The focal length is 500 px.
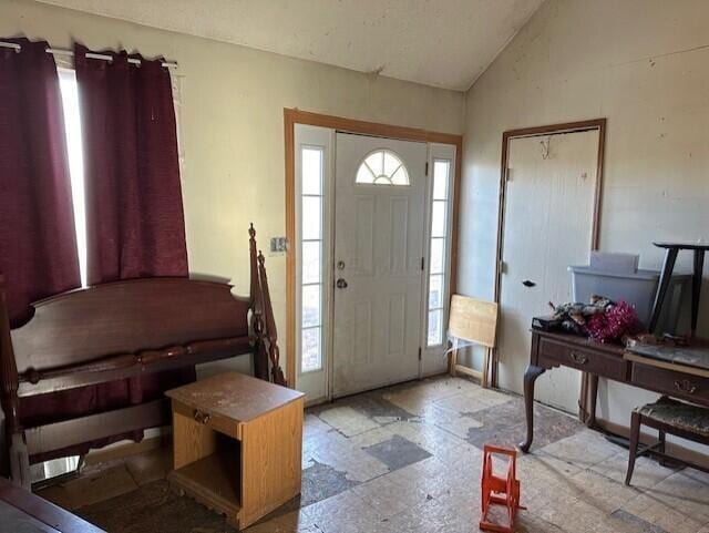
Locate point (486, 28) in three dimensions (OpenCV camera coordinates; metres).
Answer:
(0.92, -1.65, 3.50)

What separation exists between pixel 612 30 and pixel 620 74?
29cm

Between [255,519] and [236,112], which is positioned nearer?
[255,519]

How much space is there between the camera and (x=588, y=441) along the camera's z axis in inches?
122

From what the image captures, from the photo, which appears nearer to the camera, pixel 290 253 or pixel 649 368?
pixel 649 368

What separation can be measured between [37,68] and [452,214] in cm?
295

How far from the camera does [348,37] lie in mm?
3193

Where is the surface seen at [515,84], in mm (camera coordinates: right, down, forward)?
(1181, -1331, 3689)

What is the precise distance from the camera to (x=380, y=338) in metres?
3.87

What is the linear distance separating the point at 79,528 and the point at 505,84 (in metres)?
3.71

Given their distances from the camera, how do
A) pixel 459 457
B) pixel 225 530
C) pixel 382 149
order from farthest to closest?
pixel 382 149, pixel 459 457, pixel 225 530

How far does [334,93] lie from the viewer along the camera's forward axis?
134 inches

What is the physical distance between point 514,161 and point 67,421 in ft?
10.7

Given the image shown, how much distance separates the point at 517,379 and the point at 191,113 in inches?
116

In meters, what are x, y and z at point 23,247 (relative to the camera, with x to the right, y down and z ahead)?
(-1.55, -0.09, 2.35)

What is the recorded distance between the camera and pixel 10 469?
216 cm

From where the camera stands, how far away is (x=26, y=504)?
3.92ft

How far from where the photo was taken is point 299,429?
2.45 m

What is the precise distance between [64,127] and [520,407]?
330 cm

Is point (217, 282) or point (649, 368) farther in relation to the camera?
point (217, 282)

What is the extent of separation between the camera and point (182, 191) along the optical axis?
2818 millimetres

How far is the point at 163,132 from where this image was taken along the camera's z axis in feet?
8.77

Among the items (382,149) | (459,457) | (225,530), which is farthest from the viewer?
(382,149)
